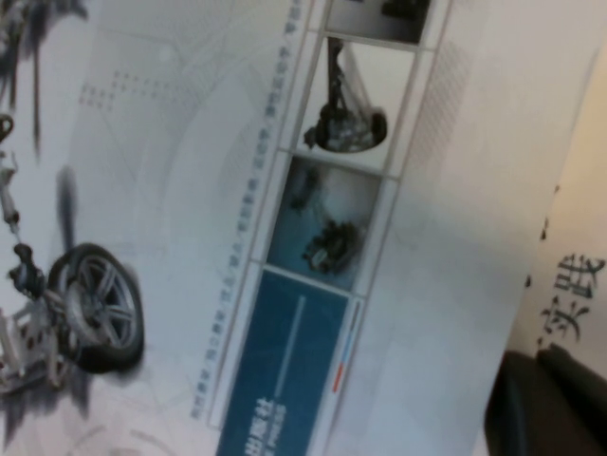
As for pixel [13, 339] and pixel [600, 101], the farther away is pixel [13, 339].
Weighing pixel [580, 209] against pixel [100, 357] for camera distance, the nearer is pixel [580, 209].
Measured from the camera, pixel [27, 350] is 0.154 meters away.
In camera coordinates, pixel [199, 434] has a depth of 0.138 meters.
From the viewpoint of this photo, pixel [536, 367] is 0.106 meters away.
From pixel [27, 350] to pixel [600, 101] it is 0.152 meters.
